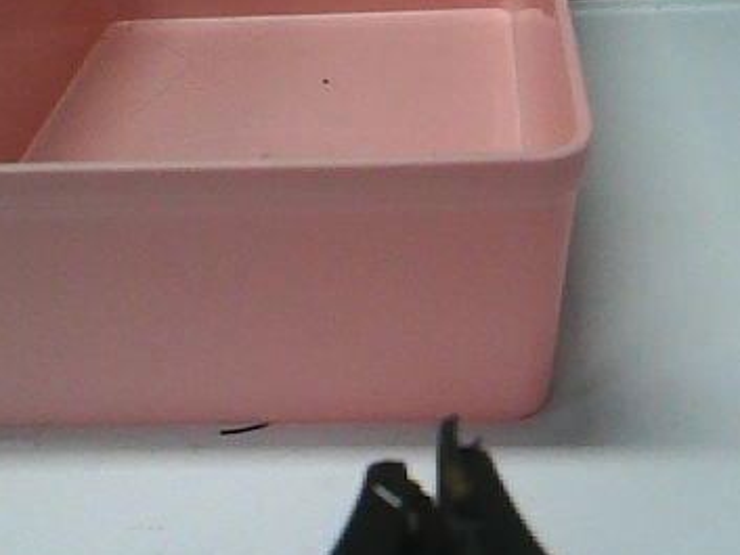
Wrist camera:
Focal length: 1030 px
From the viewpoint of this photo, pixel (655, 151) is 43 centimetres away.
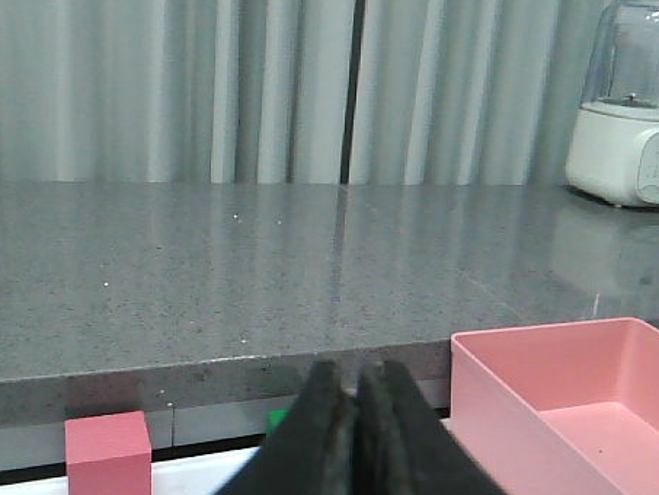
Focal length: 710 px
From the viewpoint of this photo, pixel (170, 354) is 62 centimetres away.
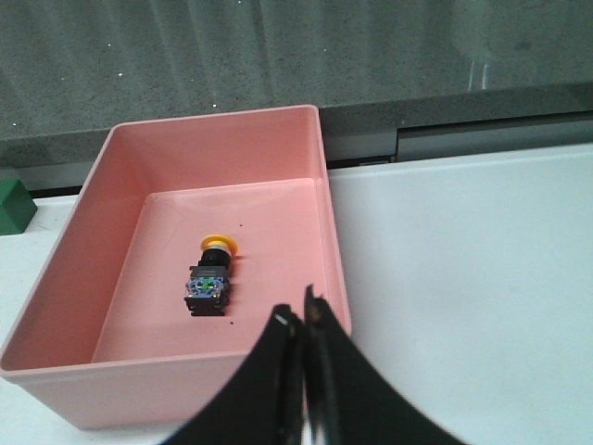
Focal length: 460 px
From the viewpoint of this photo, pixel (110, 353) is 42 centimetres away.
